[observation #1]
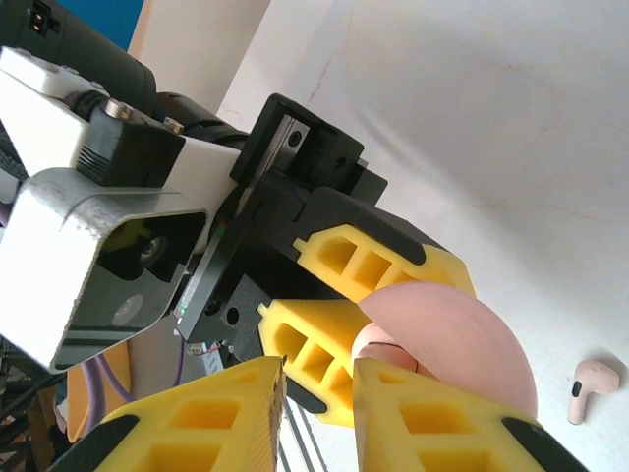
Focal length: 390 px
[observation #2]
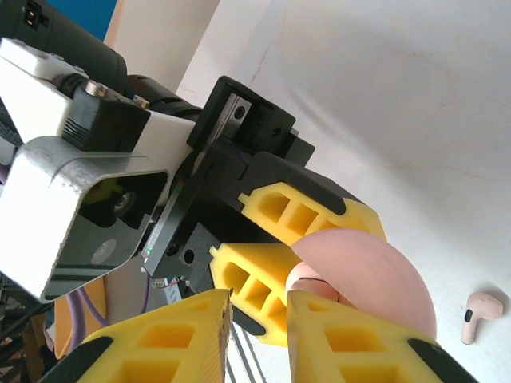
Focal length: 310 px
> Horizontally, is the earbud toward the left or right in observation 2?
right
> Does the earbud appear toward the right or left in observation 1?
right
